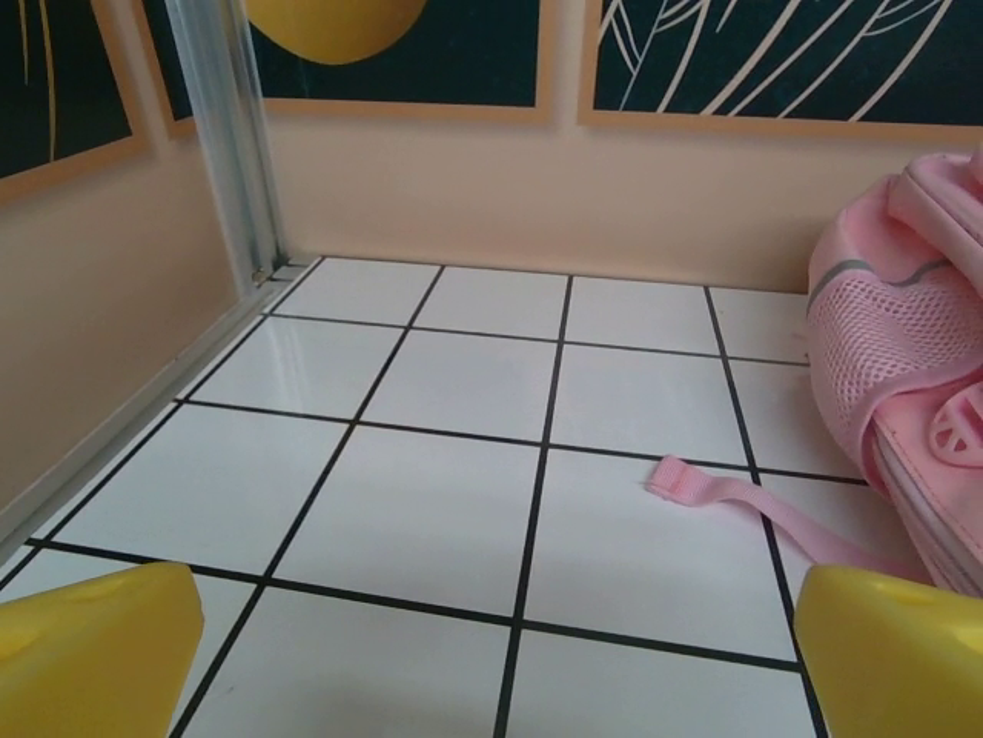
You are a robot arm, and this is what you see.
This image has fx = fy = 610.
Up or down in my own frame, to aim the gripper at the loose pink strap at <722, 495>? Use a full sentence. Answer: In the gripper's frame, pointing straight at the loose pink strap at <722, 495> requires the gripper to move down.
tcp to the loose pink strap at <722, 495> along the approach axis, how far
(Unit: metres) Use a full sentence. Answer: Depth-wise, along the approach, the loose pink strap at <722, 495> lies in front of the fingers by 0.15 m.
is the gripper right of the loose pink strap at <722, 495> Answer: nope
